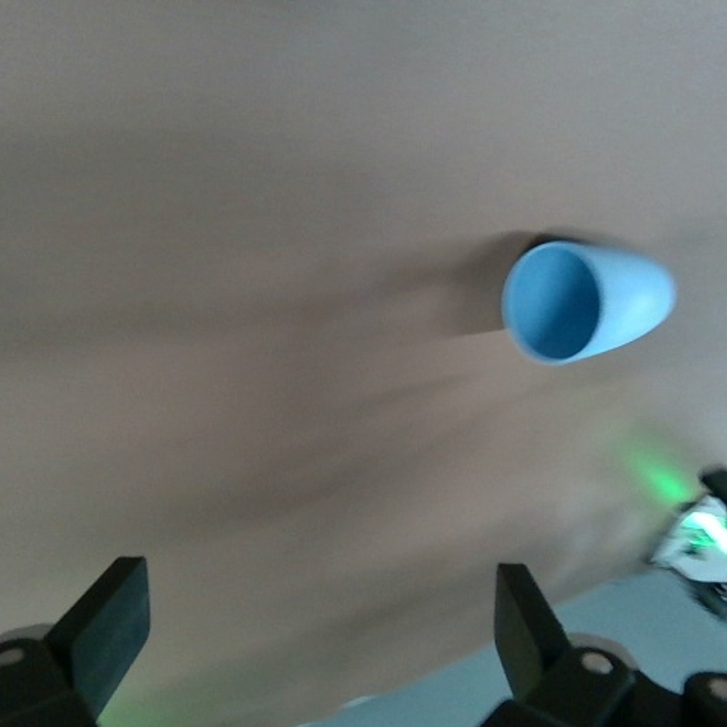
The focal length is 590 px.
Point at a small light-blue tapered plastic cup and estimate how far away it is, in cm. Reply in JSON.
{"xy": [576, 301], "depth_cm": 41.7}
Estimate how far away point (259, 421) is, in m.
0.383
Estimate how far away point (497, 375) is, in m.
0.474
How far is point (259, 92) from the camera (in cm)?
25.4
